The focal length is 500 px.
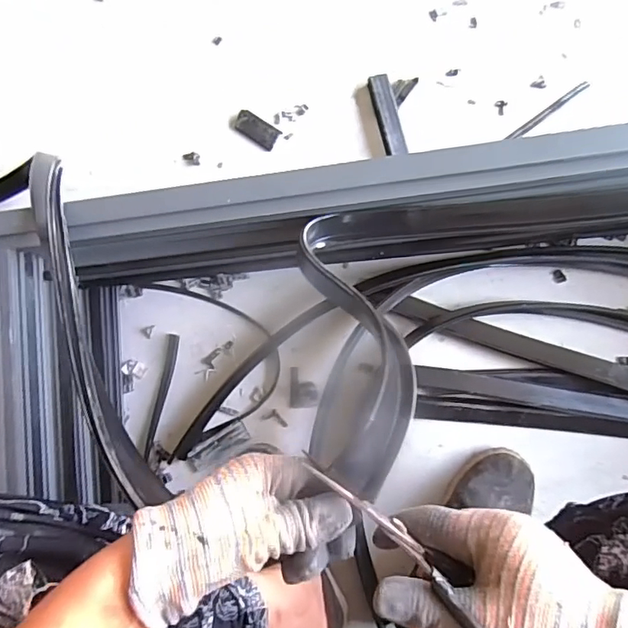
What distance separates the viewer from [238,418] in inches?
26.80

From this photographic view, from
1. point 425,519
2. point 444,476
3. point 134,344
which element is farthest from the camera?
point 134,344

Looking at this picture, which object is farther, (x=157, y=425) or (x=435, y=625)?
(x=157, y=425)

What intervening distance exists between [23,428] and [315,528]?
37.2 cm

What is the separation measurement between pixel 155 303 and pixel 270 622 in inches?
16.73

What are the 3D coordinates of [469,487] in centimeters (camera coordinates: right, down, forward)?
(18.7, 20.8, 60.4)

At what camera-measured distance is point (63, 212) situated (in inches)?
18.86

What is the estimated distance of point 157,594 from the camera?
251 millimetres

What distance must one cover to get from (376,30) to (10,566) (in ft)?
2.436

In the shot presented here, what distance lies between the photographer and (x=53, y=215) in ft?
1.535

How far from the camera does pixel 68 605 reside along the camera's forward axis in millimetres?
250

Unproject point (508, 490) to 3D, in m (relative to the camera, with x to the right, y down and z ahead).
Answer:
(0.232, 0.210, 0.601)

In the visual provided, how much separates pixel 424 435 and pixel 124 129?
25.34 inches

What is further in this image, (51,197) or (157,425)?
(157,425)

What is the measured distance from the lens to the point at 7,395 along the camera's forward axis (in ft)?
1.617

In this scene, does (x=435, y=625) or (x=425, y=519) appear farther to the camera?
(x=425, y=519)

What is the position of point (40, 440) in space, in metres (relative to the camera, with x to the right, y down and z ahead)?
(-0.287, 0.133, 0.528)

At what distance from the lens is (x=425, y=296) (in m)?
0.667

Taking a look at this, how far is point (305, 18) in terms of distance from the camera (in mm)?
735

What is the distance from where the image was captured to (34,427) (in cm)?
52.1

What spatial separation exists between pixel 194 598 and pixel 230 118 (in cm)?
63.6

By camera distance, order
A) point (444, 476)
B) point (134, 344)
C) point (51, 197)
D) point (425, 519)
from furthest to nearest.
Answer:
1. point (134, 344)
2. point (444, 476)
3. point (51, 197)
4. point (425, 519)
